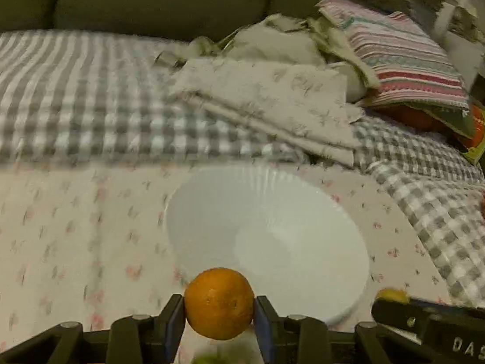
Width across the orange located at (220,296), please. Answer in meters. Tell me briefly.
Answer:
Best guess: 0.031 m.
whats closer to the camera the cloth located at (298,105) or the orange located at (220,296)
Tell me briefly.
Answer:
The nearer one is the orange.
